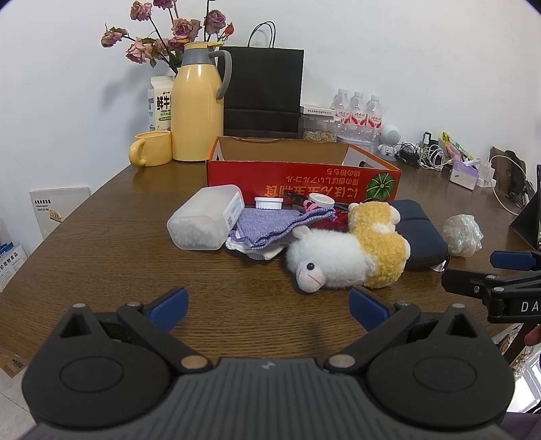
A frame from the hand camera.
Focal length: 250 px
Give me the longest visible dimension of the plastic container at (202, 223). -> 9.8 centimeters
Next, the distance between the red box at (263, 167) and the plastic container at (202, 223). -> 14.7 centimeters
